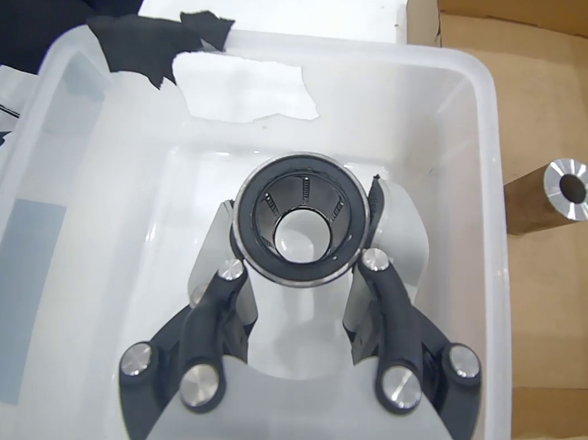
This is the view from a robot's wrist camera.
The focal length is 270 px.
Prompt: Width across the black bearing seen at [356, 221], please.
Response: 2.0 inches

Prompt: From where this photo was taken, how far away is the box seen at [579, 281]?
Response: 7.0 inches

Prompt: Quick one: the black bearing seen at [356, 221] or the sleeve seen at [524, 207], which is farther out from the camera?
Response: the sleeve

